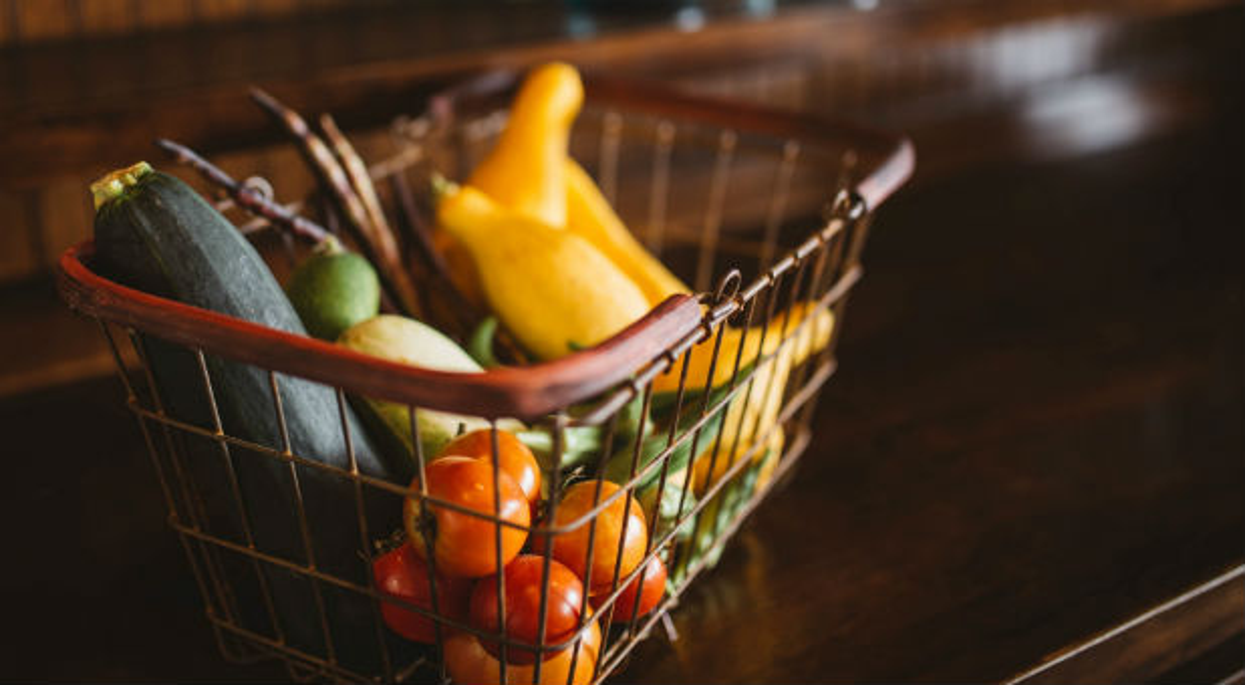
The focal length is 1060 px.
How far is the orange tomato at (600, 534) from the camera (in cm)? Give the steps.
Edges: (562, 494), (637, 568)
Actual size ≈ 4.4 cm
Size in pixels = sqrt((637 - 562)^2 + (568 - 494)^2) = 105 px
Distance from the camera = focal length * actual size / size in pixels = 1060 * 4.4 / 105 = 44.4 cm
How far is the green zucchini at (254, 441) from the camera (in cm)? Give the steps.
Edges: (171, 175), (358, 669)
Actual size ≈ 22.6 cm
Size in pixels = sqrt((358 - 171)^2 + (669 - 175)^2) = 528 px
Distance from the camera = focal length * actual size / size in pixels = 1060 * 22.6 / 528 = 45.4 cm
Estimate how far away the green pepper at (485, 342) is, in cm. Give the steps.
Edges: (488, 315), (489, 368)
Actual size ≈ 3.1 cm
Size in pixels = sqrt((489 - 488)^2 + (368 - 315)^2) = 53 px
Distance from the camera = focal length * actual size / size in pixels = 1060 * 3.1 / 53 = 62.0 cm
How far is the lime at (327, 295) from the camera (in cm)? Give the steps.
Edges: (327, 236), (376, 316)
Actual size ≈ 4.9 cm
Size in pixels = sqrt((376 - 327)^2 + (316 - 236)^2) = 94 px
Distance from the camera = focal length * actual size / size in pixels = 1060 * 4.9 / 94 = 55.3 cm
